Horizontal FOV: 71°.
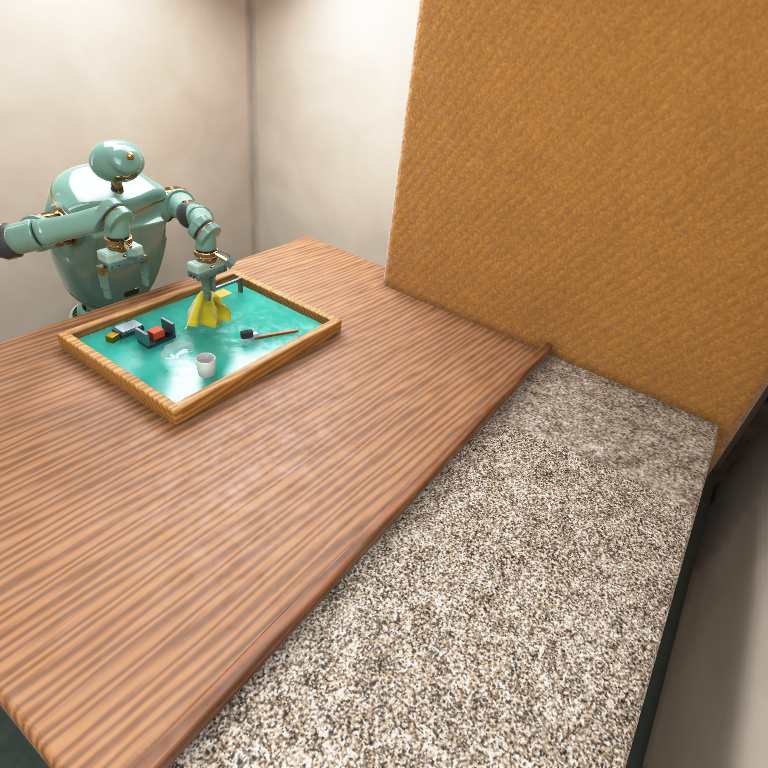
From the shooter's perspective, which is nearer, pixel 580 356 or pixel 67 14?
pixel 580 356

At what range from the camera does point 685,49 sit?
1.380 m

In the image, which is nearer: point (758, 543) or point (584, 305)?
point (758, 543)

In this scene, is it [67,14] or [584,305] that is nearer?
[584,305]

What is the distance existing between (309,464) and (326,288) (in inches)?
39.45

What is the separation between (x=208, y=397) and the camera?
1486 millimetres

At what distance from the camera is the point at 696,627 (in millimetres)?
1720

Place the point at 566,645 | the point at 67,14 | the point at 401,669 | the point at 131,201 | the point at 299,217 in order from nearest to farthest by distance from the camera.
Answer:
1. the point at 401,669
2. the point at 566,645
3. the point at 131,201
4. the point at 67,14
5. the point at 299,217

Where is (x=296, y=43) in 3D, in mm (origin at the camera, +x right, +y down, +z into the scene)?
(-487, -1895, 3009)

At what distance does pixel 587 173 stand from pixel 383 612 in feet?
4.505

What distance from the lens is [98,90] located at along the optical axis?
8.559 ft

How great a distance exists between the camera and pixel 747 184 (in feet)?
4.674

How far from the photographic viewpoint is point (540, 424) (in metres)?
1.625

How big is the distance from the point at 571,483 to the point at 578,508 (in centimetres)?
8.7

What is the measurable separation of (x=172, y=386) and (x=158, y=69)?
215.9 centimetres

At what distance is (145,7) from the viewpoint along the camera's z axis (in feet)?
8.614

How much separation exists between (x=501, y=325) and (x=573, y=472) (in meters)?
0.728

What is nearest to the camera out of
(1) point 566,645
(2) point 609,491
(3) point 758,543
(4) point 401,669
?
(4) point 401,669

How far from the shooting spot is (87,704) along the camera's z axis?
87.9 cm

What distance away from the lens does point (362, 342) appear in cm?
188.3

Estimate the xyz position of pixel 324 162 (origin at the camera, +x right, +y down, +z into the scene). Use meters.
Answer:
(-0.357, -1.329, 3.245)

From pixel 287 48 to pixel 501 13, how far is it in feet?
6.236

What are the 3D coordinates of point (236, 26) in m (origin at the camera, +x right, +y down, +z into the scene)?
(-0.836, -2.026, 3.065)
